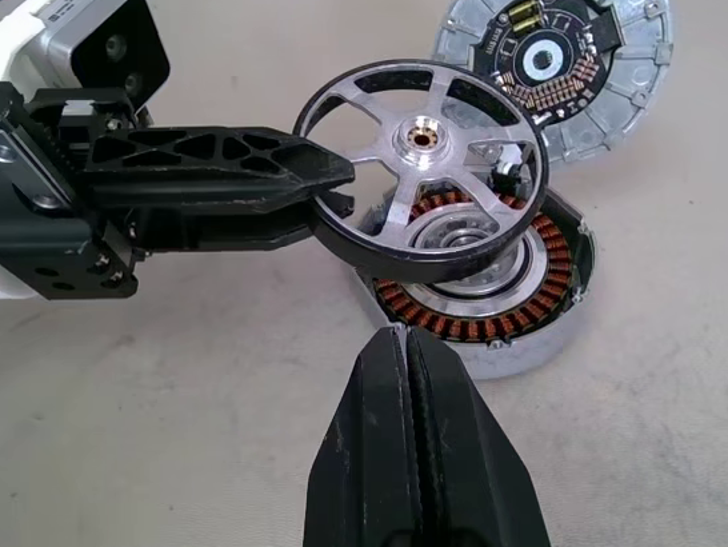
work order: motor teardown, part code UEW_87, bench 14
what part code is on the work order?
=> UEW_87
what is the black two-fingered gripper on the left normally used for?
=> it's used for grabbing and holding objects.
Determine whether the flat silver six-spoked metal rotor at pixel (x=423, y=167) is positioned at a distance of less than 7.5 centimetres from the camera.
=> No.
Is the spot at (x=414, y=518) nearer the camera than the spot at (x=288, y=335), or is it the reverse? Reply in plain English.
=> The spot at (x=414, y=518) is closer.
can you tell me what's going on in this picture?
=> a black robot gripper is holding a spoked metal rotor over an opened motor with copper windings, while another gripper points in from the bottom and a round cover with a circuit board lies nearby.
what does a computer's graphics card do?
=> it processes and renders images so they can be shown on a screen.
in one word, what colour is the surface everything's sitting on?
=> grey
